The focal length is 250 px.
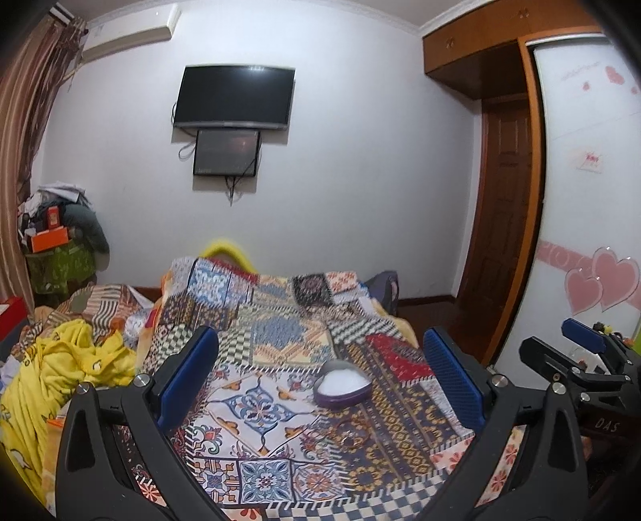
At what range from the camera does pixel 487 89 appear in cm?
138.2

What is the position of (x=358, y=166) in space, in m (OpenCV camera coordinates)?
(0.262, -0.651, 1.638)

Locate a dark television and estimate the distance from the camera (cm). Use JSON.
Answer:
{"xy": [234, 98], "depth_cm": 121.8}

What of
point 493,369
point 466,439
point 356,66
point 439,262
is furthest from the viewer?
point 439,262

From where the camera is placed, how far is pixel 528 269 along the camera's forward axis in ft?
3.035

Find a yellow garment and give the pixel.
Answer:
(64,372)

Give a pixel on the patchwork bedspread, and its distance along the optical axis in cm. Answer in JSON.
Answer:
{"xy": [280, 349], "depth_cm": 49.3}

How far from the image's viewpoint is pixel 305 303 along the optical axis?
3.054 ft

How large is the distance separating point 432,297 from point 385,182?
1211mm

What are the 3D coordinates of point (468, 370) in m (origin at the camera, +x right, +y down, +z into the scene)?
(0.058, 0.044, 0.077)

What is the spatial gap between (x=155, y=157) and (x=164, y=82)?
1.822ft

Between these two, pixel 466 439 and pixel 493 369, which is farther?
pixel 493 369

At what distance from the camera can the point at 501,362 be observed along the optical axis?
1.033 metres

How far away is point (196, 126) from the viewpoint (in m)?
1.213

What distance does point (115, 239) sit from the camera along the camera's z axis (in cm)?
128.3

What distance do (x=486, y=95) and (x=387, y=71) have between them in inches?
39.46

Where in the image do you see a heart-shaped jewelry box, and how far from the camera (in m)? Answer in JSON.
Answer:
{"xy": [341, 384], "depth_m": 0.394}

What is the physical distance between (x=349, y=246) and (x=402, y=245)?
0.462 meters

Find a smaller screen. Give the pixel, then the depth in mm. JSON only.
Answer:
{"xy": [226, 152], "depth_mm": 1310}

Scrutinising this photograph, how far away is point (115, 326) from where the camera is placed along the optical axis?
640 mm

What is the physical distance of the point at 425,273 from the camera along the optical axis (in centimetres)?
208.2

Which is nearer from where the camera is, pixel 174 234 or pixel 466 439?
pixel 466 439

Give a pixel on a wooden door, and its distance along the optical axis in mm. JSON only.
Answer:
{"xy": [504, 200], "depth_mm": 1605}
